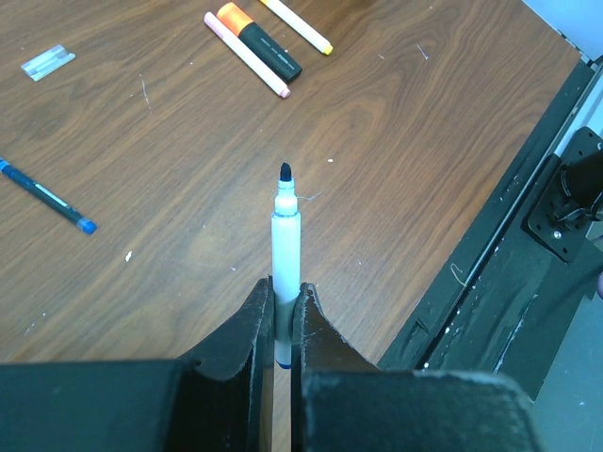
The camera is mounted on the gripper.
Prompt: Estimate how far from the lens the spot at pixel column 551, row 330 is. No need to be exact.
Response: 387 mm

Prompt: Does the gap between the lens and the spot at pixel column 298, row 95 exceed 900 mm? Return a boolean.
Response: false

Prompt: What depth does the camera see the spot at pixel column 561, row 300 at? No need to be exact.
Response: 400 mm

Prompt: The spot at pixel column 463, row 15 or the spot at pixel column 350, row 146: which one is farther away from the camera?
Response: the spot at pixel column 463, row 15

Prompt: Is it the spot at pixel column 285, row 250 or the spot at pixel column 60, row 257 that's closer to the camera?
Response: the spot at pixel column 285, row 250

